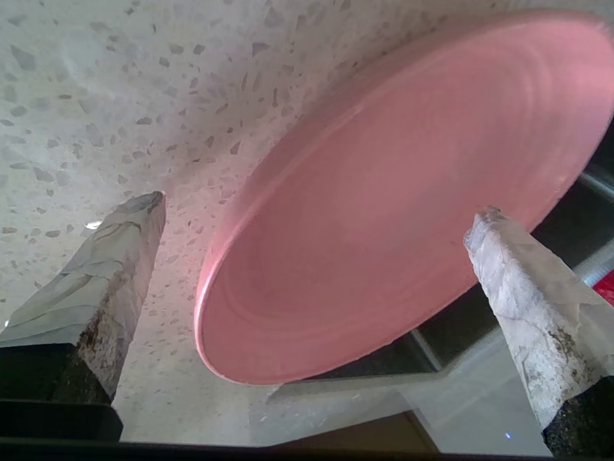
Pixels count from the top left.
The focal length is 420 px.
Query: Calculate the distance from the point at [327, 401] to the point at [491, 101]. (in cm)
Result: I'd say 34.1 cm.
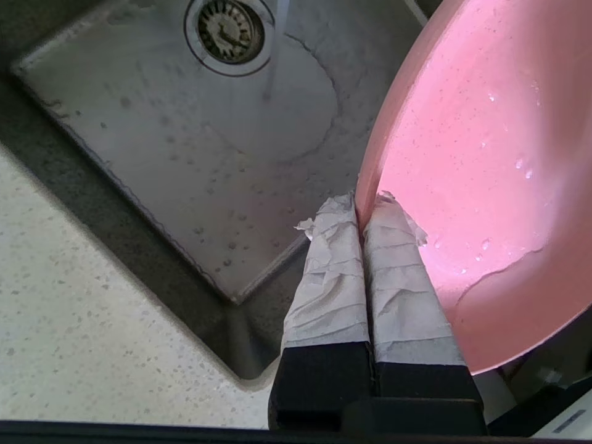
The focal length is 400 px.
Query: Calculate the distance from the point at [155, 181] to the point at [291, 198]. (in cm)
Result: I'd say 17.6 cm.
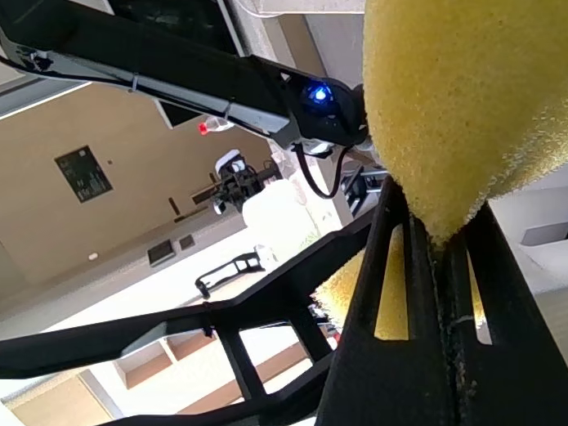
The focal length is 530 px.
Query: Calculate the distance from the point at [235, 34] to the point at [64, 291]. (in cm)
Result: I'd say 329.3 cm.
